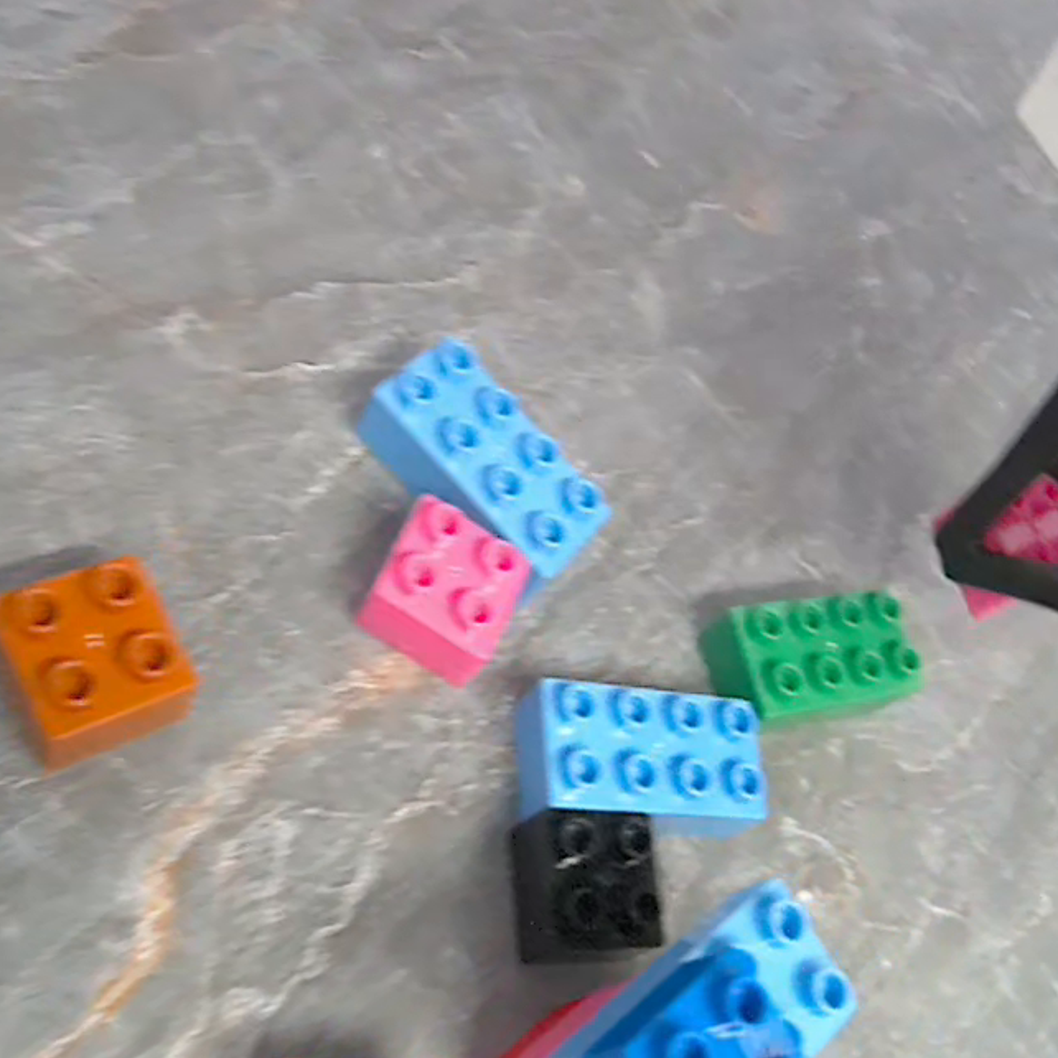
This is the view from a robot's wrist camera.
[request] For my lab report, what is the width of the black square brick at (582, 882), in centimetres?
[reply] 3.6 centimetres
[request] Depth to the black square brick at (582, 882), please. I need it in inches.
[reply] 10.5 inches
